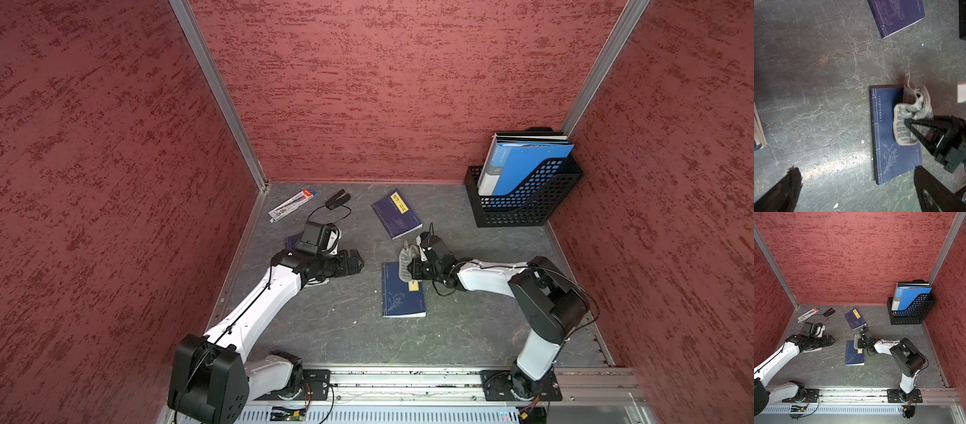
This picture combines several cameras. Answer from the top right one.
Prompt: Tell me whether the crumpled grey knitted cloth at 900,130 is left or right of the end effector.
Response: Right for the crumpled grey knitted cloth at 900,130.

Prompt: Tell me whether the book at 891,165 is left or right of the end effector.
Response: Right for the book at 891,165.

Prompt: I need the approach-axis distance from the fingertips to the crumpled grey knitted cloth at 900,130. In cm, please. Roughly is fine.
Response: Still 15 cm.

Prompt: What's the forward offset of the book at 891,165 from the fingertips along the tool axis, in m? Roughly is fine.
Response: The book at 891,165 is 0.12 m ahead.

